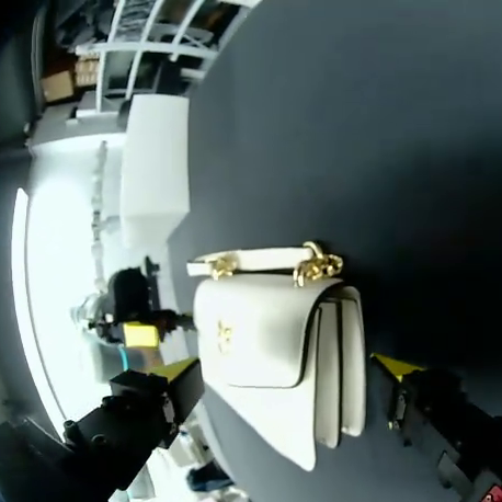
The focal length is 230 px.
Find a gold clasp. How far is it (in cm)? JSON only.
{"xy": [322, 265], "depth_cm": 15.3}
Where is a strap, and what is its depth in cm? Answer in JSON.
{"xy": [284, 258], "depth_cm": 19.8}
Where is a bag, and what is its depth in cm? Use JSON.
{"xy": [281, 342], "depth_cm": 13.1}
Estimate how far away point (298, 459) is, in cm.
12.8
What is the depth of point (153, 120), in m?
0.368
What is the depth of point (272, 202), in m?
0.212
